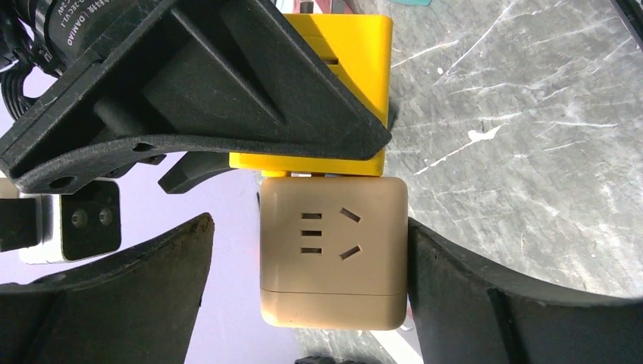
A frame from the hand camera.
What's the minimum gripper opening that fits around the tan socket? About 54 millimeters
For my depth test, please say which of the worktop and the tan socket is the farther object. The worktop
